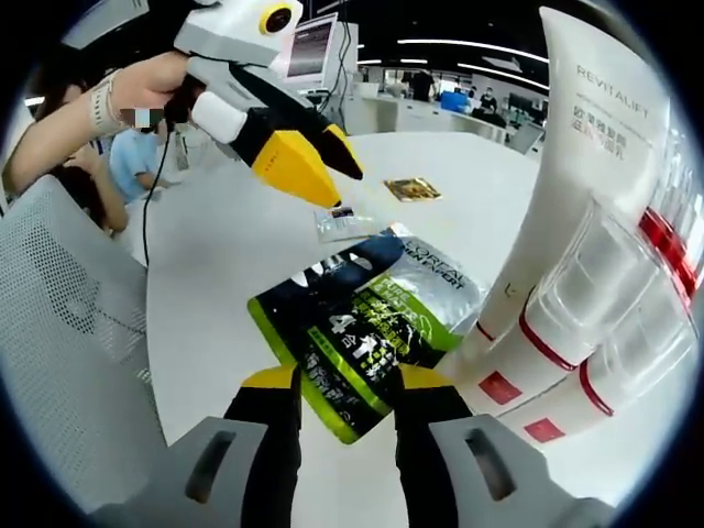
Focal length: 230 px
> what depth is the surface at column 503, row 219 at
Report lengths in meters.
Its depth is about 0.256 m.
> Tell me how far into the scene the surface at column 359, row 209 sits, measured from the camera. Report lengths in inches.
The camera is 10.1 in from the surface at column 359, row 209.
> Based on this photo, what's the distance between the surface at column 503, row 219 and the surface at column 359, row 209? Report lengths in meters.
About 0.194 m apart.
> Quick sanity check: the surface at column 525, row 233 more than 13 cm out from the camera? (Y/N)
N.
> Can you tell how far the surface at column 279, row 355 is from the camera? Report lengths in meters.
Roughly 0.130 m.
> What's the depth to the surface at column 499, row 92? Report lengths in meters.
Somewhere near 2.815 m.
